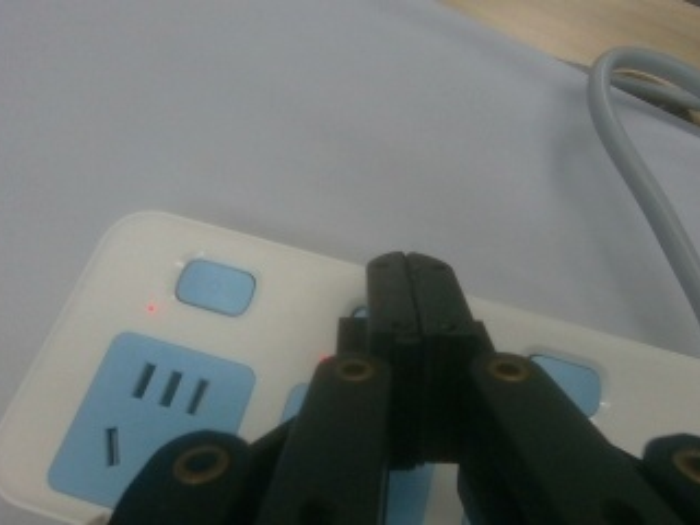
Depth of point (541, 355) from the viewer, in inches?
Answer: 4.3 inches
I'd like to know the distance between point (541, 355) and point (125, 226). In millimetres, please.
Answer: 106 millimetres
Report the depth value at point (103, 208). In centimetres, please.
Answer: 15.5 centimetres
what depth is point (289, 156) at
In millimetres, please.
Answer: 164 millimetres
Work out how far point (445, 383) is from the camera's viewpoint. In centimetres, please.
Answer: 7.7 centimetres
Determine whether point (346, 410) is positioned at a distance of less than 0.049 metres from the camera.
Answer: no
